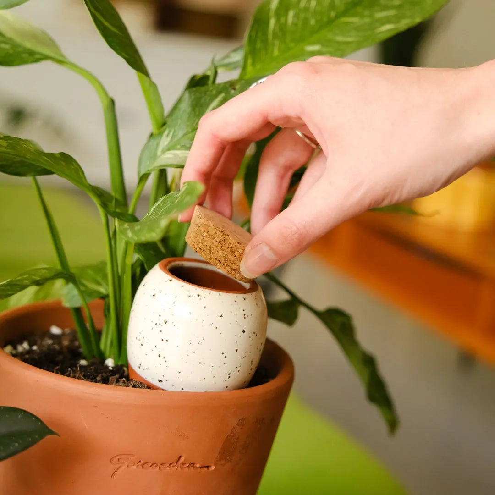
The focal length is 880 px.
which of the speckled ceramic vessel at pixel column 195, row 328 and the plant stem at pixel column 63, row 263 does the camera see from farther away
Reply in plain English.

The plant stem lies farther out.

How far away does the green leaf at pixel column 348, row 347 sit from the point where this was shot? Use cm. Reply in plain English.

Its depth is about 46.5 cm.

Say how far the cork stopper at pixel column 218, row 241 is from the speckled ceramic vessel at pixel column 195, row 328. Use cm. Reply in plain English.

My estimate is 3.9 cm.

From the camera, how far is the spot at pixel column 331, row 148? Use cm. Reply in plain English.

Around 37.8 cm.

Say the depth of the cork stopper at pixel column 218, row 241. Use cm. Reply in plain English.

Around 38.5 cm.

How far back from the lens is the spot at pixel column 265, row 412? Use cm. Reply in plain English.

Approximately 38.4 cm.

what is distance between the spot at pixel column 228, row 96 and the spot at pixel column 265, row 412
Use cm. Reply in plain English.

Approximately 14.5 cm.

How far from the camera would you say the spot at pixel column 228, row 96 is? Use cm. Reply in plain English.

40.7 cm, roughly.

